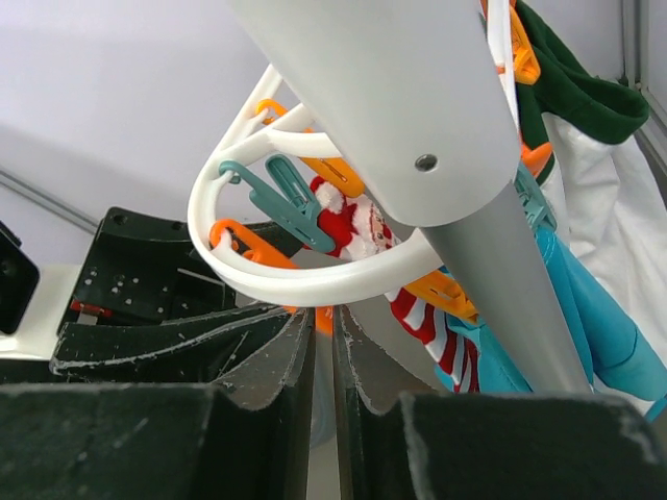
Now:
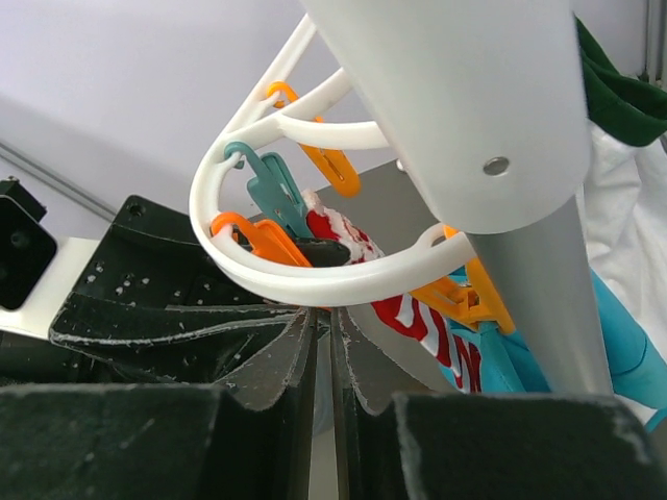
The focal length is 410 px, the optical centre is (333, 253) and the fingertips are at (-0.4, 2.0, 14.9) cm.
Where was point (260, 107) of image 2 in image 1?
[250, 124]
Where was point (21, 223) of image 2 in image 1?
[7, 252]
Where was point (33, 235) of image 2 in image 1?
[18, 263]
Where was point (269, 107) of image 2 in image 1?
[258, 124]
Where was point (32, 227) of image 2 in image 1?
[17, 255]
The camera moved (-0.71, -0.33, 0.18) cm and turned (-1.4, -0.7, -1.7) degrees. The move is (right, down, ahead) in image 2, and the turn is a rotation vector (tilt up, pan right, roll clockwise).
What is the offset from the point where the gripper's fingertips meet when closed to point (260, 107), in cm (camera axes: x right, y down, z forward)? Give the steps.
In image 1: (250, 124)
Lens distortion: small
With the camera's turn undone = (250, 124) rotated by (1.4, 0.7, 1.7) degrees = (259, 111)
Parallax in y = 111 − 107 = 4 px, too small to triangulate
Depth ≈ 20.1 cm
Right of the camera = (x − centre x) × depth / focal length = (260 − 333) × 20.1 / 410 = -3.6 cm
Down from the camera = (y − centre y) × depth / focal length = (107 − 253) × 20.1 / 410 = -7.2 cm
From the fingertips = (right, down, depth) − fingertips = (-3.6, -7.2, 20.1) − (-0.4, 2.0, 14.9) = (-3.2, -9.2, 5.2) cm
Is that point where the fingertips would close? no
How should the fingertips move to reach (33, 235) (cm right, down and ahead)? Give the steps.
In image 1: (18, 263)
Lens distortion: too large to triangulate
Depth ≈ 19.6 cm
Right of the camera ≈ -14.6 cm
Down from the camera ≈ -0.9 cm
From the fingertips = (right, down, depth) − fingertips = (-14.6, -0.9, 19.6) − (-0.4, 2.0, 14.9) = (-14.2, -2.9, 4.7) cm
Is that point where the fingertips would close? no
